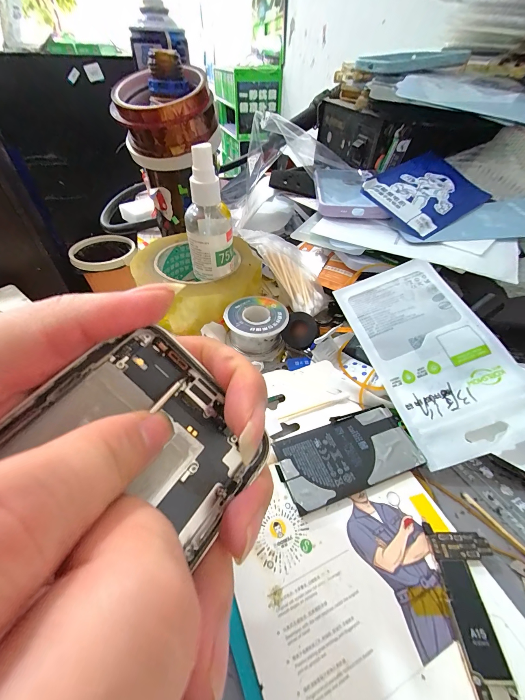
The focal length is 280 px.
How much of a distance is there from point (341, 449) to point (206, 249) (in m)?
0.185

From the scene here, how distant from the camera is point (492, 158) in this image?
0.317 meters

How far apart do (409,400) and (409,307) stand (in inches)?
2.93

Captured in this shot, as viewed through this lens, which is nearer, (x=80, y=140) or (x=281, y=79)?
(x=80, y=140)

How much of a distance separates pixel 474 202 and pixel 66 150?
1.412m

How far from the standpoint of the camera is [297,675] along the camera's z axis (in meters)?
0.115

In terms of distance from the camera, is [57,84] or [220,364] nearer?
[220,364]

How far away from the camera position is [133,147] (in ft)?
0.900

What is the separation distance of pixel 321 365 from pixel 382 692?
16.5 cm

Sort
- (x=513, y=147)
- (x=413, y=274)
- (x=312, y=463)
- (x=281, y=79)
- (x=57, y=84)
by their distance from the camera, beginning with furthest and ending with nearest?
(x=281, y=79)
(x=57, y=84)
(x=513, y=147)
(x=413, y=274)
(x=312, y=463)

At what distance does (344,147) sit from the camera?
434 mm

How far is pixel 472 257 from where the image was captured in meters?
0.234

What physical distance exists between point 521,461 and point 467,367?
62 millimetres

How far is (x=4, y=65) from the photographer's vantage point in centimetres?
94.8

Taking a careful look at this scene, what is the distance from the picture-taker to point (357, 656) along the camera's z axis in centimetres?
12.0

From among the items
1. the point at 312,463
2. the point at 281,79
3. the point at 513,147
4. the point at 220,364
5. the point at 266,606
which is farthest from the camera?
the point at 281,79

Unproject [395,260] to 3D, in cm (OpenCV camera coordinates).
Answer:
(11.6, -7.8, 24.4)

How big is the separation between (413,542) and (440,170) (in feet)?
1.192

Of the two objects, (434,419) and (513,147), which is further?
(513,147)

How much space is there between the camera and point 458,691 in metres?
0.114

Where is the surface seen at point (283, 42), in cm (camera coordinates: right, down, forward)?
(8.8, -129.8, 117.2)

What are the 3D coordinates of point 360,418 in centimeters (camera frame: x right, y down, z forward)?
(6.8, 4.7, 19.2)

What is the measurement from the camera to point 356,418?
0.193 meters
